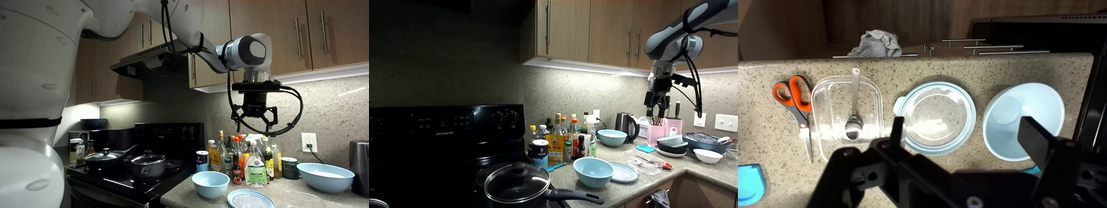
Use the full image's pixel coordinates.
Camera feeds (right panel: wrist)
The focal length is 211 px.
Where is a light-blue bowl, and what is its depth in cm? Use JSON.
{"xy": [1041, 98], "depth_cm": 46.8}
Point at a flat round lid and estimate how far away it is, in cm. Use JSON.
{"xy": [973, 114], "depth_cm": 50.3}
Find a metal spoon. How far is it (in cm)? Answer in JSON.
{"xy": [855, 95], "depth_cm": 41.7}
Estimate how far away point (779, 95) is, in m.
0.431
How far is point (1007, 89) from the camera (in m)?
0.434
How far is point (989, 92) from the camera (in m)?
0.503
